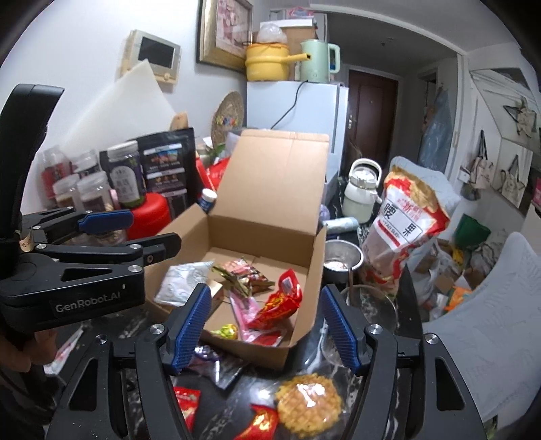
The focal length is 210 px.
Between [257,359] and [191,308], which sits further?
[257,359]

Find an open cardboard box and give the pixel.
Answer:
[304,271]

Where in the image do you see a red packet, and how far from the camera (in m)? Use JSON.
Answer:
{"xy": [281, 301], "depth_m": 0.279}

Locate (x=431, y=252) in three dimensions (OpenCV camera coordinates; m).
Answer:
(1.334, 0.173, 1.284)

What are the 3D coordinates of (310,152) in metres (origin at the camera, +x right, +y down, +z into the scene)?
(0.101, -0.180, 0.446)

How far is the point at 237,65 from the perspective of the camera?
2.594 ft

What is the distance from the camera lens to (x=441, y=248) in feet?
4.841

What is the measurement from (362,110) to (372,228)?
3594 mm

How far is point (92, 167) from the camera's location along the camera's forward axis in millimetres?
281

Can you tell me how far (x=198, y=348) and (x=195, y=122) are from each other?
2.602 feet

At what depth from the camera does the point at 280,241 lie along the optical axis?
421 mm

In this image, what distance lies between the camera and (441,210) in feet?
0.769

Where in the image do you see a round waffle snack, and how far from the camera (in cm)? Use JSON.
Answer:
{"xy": [309, 403], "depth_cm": 18.4}

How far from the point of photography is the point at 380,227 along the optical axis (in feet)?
1.115

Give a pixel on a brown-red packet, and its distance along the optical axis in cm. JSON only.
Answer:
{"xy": [243, 271], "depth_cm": 36.6}

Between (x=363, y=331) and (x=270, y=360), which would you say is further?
(x=270, y=360)

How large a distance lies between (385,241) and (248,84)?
99.1cm

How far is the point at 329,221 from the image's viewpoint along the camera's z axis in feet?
1.777

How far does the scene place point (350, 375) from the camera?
240mm

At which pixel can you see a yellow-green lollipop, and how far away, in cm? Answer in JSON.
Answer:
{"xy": [227, 330], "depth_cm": 28.6}

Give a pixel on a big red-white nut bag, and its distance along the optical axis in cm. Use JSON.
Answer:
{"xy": [406, 230], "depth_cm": 29.5}

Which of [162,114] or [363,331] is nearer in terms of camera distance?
[363,331]

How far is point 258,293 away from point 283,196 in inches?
7.82
